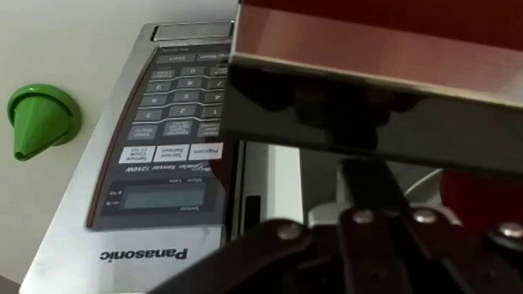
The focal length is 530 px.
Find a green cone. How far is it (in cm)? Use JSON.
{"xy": [40, 118], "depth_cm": 50.0}
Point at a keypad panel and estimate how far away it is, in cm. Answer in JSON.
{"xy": [164, 134], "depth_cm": 31.8}
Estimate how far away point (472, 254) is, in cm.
10.6
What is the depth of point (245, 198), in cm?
31.2
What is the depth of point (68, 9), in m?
0.468
